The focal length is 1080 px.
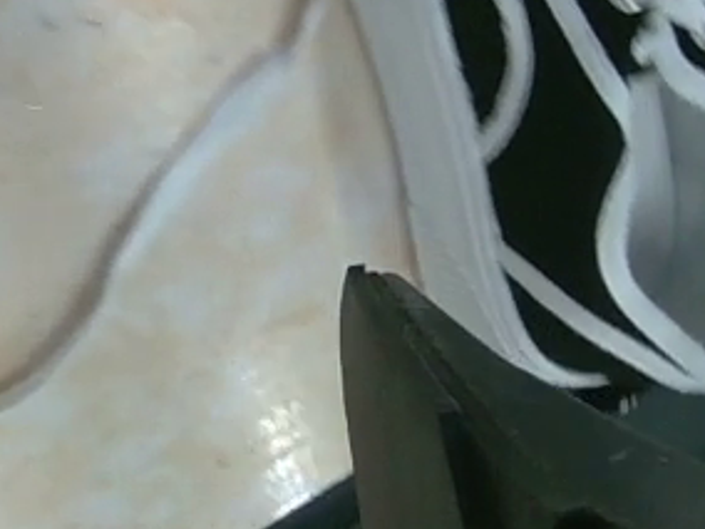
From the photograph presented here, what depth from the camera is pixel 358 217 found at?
0.322m

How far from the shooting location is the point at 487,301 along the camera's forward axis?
0.313m

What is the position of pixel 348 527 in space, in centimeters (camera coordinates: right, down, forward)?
(-0.3, 8.7, 37.2)

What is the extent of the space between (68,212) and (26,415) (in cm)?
5.8

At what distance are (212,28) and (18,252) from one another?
0.248 feet

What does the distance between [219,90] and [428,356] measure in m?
0.175

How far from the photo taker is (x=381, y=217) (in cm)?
32.7

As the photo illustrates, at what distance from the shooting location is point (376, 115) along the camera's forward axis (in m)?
0.312

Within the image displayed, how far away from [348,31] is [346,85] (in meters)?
0.015

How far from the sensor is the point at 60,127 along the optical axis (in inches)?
10.11

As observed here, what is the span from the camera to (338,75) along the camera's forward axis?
0.298m

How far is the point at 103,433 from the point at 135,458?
1.5 centimetres

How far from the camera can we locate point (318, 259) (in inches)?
12.57

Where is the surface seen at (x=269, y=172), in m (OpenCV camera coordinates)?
(-0.024, -0.026, 0.297)

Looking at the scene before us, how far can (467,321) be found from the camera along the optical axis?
12.60 inches

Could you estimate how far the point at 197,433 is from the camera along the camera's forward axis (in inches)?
12.51

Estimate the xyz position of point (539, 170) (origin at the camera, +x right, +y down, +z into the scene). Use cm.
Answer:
(4.5, -2.4, 27.6)

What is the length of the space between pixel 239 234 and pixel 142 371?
4.7 cm
